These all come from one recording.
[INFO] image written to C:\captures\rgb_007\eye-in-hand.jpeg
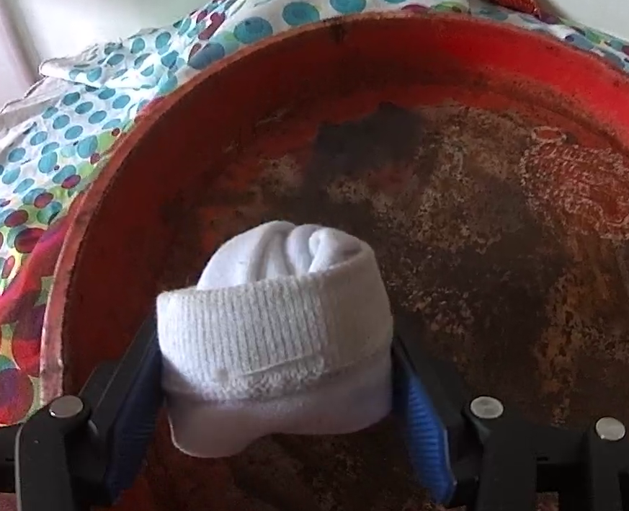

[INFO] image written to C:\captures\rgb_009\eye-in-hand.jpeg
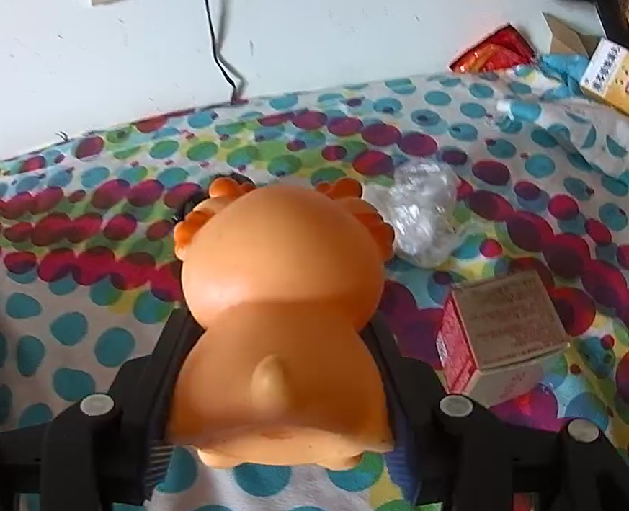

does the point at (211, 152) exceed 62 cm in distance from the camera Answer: no
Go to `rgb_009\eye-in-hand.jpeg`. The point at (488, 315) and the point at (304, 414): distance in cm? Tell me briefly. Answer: About 12.0 cm.
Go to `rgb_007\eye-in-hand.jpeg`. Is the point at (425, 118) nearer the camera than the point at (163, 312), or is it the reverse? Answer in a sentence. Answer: The closer one is the point at (163, 312).
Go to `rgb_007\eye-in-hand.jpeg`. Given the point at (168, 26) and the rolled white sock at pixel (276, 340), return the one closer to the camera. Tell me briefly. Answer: Should be the rolled white sock at pixel (276, 340).
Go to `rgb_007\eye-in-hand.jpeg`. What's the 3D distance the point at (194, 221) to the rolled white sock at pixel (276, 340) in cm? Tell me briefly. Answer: ~11.2 cm
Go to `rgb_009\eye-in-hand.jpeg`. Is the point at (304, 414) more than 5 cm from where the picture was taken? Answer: yes
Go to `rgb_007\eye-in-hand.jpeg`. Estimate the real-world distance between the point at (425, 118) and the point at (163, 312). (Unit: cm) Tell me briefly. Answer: Estimated: 18.2 cm.
